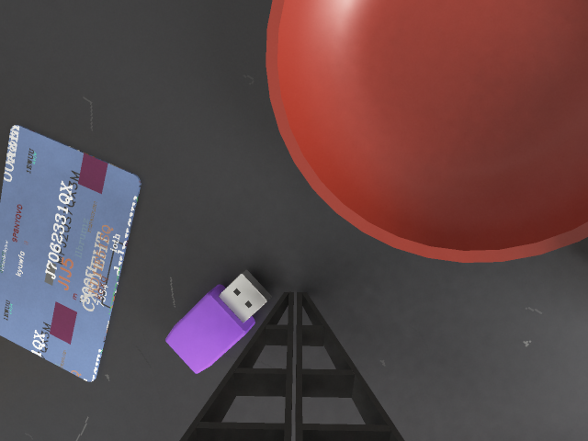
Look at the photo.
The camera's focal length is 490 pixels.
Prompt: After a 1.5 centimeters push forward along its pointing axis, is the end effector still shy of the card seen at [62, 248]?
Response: Yes.

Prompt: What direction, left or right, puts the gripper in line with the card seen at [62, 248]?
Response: Left for the card seen at [62, 248].

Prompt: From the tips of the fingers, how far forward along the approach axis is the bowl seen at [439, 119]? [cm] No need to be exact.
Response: 1 centimeter along the approach axis.

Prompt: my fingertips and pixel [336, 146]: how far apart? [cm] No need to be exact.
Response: About 5 centimeters.

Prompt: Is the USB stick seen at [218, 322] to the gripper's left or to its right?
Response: I'm going with left.

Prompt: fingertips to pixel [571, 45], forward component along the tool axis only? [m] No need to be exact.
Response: Approx. 0.01 meters.

